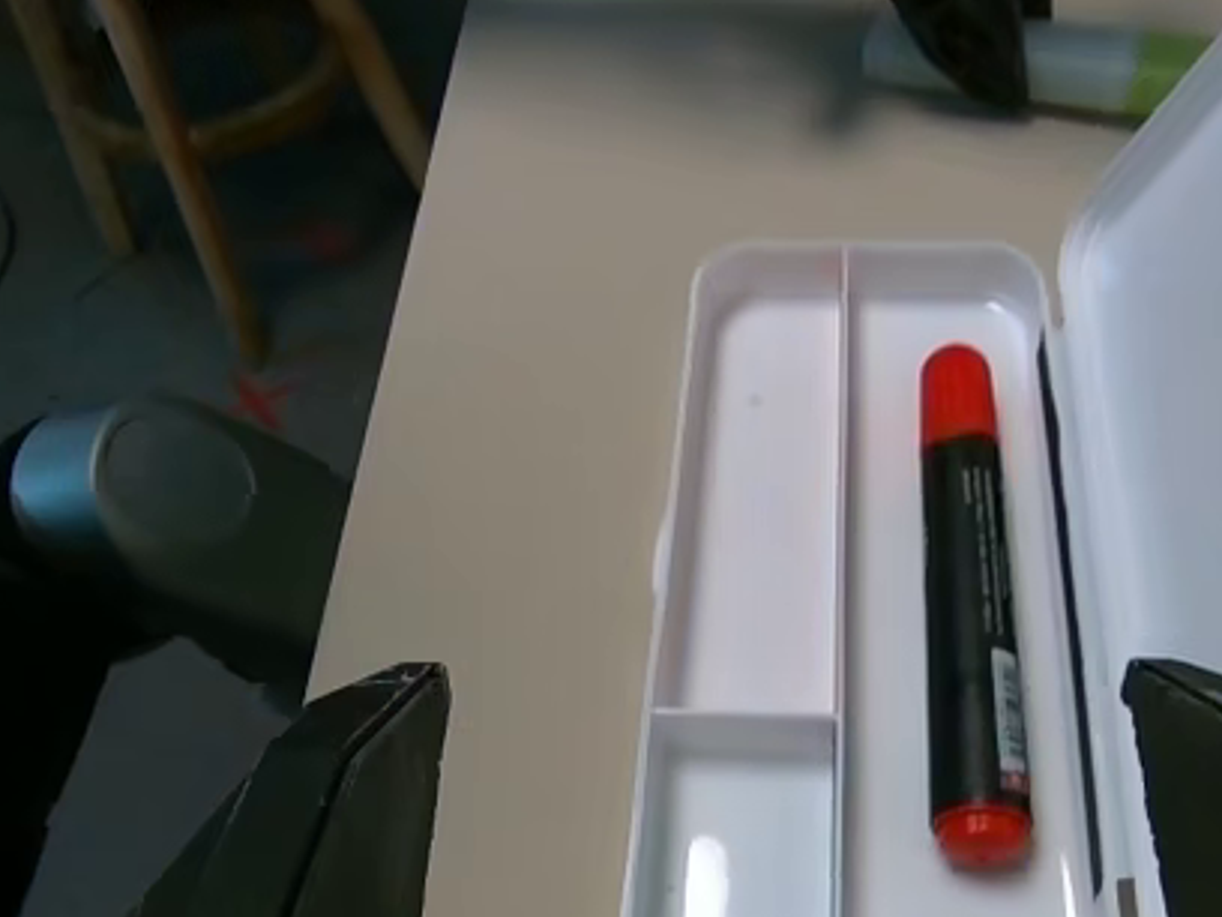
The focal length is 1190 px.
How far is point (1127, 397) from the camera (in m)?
0.25
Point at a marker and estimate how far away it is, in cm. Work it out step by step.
Position in the image: (974, 711)
Edge pixels: (925, 609), (1009, 604)
Apparent size = sqrt((1009 - 925)**2 + (609 - 604)**2) = 84 px
Real size ~ 1.6 cm
Depth = focal length * real size / apparent size = 1190 * 1.6 / 84 = 22.7 cm
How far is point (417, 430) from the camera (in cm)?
28.8
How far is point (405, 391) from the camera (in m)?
0.29
